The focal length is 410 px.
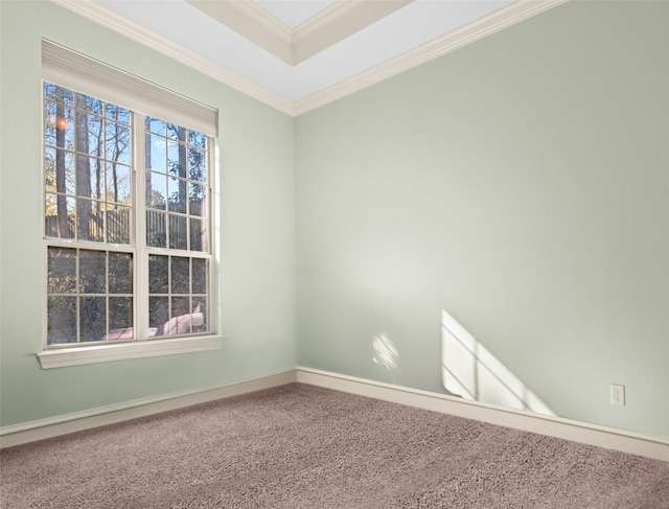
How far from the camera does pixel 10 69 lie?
8.38ft

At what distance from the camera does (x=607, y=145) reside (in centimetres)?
256

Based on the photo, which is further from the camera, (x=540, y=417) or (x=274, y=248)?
(x=274, y=248)

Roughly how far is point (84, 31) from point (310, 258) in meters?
2.62

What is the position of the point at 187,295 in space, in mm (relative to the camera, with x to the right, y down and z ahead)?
(-1269, 352, 3574)

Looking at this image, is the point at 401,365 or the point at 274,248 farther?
the point at 274,248

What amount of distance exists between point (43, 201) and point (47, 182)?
17 cm

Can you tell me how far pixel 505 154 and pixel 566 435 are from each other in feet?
6.31

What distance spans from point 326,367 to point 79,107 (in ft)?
9.93

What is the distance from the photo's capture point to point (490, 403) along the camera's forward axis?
2.96 m

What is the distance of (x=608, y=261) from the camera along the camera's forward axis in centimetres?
254

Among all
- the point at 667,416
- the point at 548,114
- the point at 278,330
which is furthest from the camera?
the point at 278,330

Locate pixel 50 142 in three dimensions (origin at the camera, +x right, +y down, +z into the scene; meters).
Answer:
(-1.93, -0.76, 2.81)

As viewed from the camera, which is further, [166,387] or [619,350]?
[166,387]

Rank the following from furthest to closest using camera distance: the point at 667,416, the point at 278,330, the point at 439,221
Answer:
the point at 278,330, the point at 439,221, the point at 667,416

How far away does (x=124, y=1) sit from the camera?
2.91 metres

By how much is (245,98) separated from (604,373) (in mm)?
3699

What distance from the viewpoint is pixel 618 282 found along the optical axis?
98.7 inches

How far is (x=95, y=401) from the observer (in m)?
2.85

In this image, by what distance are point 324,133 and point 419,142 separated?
115 cm

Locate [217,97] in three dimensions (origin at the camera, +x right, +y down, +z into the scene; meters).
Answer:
(-1.06, -1.43, 3.78)

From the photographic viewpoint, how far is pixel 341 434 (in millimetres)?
2729

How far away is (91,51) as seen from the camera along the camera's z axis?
2938 millimetres
